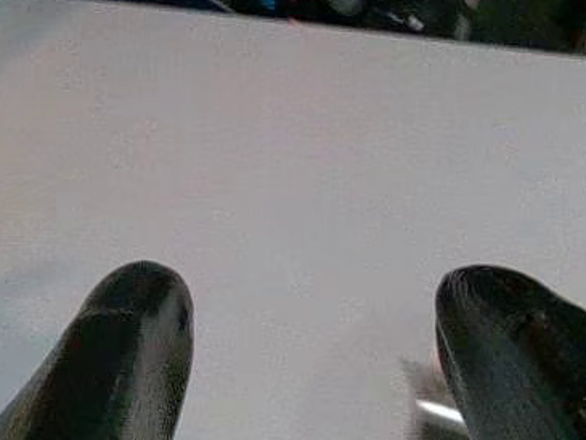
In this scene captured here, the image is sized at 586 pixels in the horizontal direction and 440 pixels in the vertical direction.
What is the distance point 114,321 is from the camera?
0.253 feet

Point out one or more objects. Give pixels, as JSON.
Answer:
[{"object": "fork", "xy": [453, 418]}]

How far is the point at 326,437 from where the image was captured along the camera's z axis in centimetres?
23.6

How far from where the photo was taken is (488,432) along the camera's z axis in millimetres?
86

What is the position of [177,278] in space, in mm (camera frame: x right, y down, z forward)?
(-18, 9, 99)

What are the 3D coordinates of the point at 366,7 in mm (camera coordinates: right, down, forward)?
(105, -307, 958)

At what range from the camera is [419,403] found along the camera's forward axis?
0.255 meters

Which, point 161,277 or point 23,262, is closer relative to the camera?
point 161,277

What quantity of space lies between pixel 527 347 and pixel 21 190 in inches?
12.90

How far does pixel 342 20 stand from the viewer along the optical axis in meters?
0.972

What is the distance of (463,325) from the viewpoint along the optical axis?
94 millimetres

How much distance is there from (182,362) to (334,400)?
0.543 feet

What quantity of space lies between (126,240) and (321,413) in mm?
137

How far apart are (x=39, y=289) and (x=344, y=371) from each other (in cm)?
13.9

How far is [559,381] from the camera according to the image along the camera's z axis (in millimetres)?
70

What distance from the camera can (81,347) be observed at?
0.072 metres
